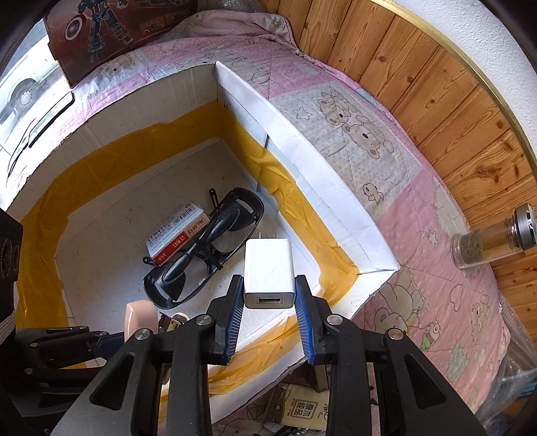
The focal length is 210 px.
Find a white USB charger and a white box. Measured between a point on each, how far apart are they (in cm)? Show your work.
White USB charger: at (269, 268), depth: about 12.0 cm
White box: at (322, 188), depth: about 12.7 cm
Offset in the image plane: about 6.0 cm
Depth offset = 12.7 - 12.0 = 0.7 cm
Distance = sqrt(offset in the image plane^2 + depth offset^2) = sqrt(6.0^2 + 0.7^2) = 6.0 cm
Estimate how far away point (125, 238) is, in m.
0.198
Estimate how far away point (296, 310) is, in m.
0.104
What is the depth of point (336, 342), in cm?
6.8
